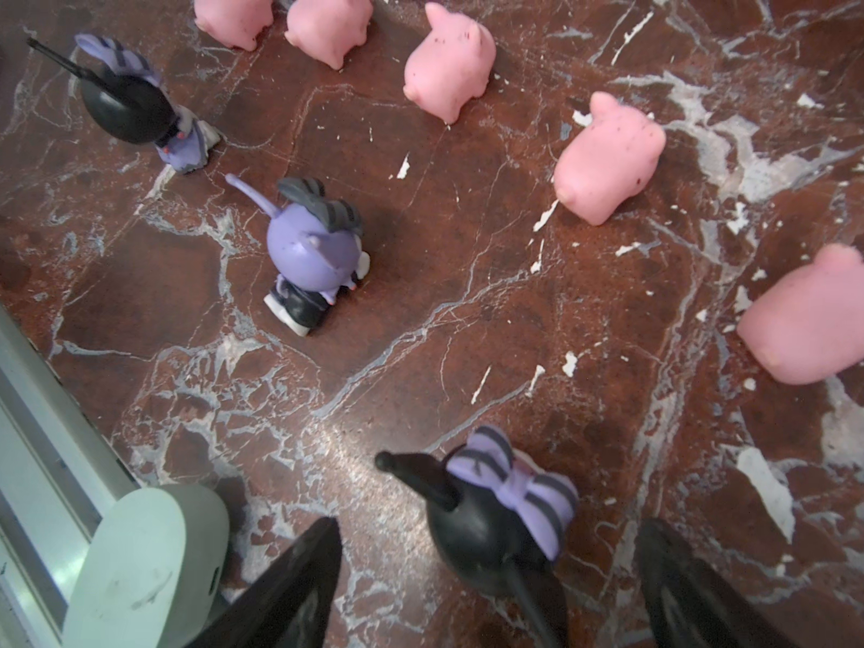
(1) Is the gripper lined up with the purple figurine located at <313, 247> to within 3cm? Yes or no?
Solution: no
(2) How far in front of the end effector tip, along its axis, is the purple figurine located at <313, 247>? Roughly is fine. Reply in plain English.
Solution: 6cm or so.
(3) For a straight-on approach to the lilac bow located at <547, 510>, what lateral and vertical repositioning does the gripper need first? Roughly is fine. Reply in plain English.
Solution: Jog 1cm right and 2cm up.
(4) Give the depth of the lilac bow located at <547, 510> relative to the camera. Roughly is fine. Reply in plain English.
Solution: 8cm.
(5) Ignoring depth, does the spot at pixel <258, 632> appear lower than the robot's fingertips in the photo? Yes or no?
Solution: Yes.
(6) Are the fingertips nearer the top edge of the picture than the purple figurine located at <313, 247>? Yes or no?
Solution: No.
